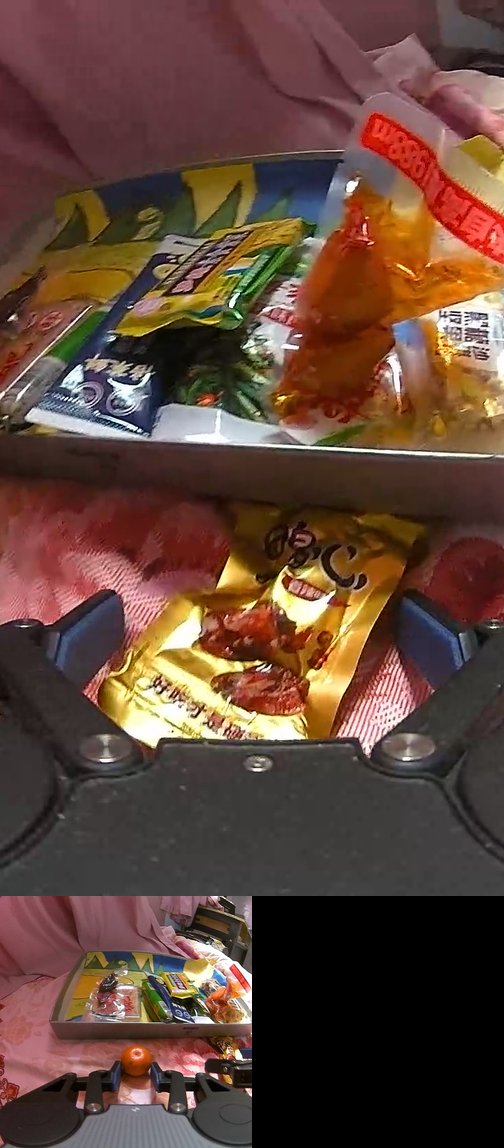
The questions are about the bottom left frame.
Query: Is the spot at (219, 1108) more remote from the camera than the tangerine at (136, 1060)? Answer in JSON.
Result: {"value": false}
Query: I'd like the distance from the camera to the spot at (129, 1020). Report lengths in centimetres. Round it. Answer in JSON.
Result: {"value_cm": 18}
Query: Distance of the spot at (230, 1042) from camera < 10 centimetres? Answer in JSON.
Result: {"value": false}
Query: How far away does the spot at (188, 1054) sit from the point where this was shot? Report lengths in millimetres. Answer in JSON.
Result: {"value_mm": 175}
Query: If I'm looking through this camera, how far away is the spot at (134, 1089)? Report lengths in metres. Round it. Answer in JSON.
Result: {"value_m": 0.14}
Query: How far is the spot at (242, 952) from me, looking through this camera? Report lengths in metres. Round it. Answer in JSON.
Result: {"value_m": 1.15}
